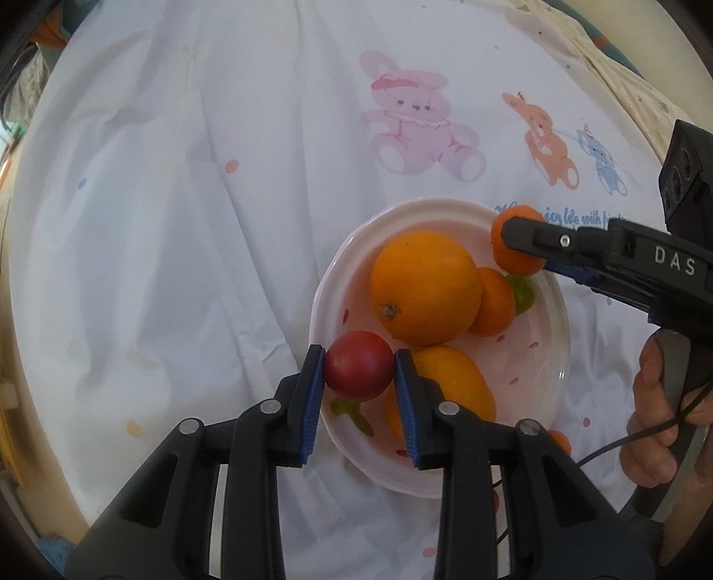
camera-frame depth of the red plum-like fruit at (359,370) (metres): 0.103
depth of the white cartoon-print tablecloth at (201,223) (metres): 0.138
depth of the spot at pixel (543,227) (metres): 0.112
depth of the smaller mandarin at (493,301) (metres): 0.148
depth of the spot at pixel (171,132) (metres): 0.142
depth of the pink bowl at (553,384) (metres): 0.163
